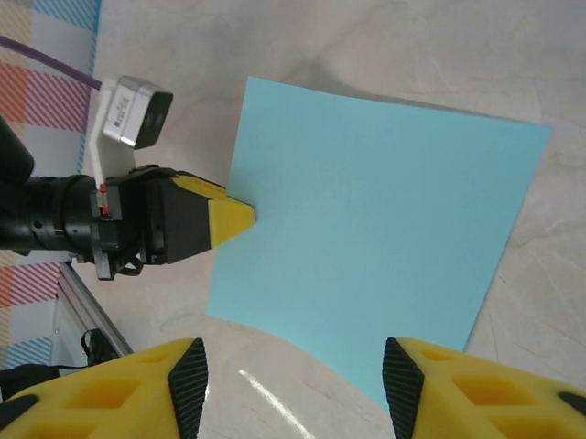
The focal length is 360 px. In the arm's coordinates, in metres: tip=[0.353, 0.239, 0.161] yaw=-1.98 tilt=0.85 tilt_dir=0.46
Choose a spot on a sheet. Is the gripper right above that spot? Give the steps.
Sheet: at (385, 230)
Where the gripper would land: (465, 289)
Error right in the picture ≈ -0.049 m
Error up in the picture ≈ 0.034 m
Picture right, in the arm's axes = (cos(yaw), sin(yaw)) = (cos(-1.98), sin(-1.98)) = (-0.398, -0.917)
Picture up, in the arm's axes = (-sin(yaw), cos(yaw)) = (0.917, -0.398)
Move = error right × picture right + error up × picture up = -0.049 × (-0.398, -0.917) + 0.034 × (0.917, -0.398) = (0.051, 0.031) m
New position = tip + move = (0.353, 0.239) + (0.051, 0.031) = (0.404, 0.270) m
Distance to move = √(0.051² + 0.031²) = 0.060 m
Lined up (within 0.02 m)? 0.060 ≥ 0.02, so no
